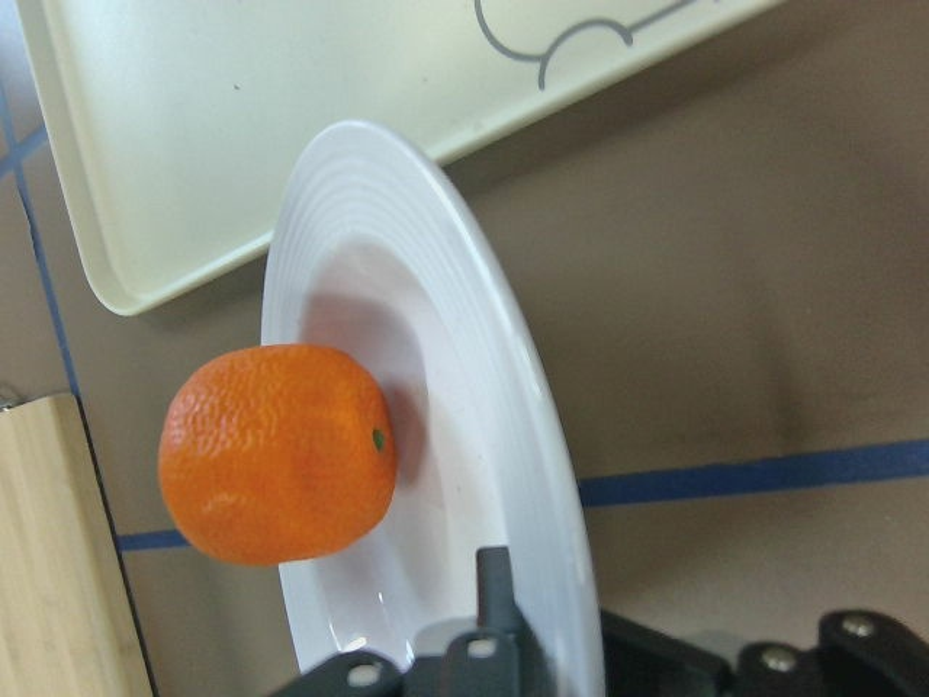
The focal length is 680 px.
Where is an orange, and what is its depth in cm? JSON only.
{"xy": [279, 458], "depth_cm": 16.4}
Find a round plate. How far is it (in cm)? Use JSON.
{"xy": [385, 275], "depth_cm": 16.9}
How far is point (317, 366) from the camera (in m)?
0.185
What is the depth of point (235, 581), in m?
0.344
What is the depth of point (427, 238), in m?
0.135
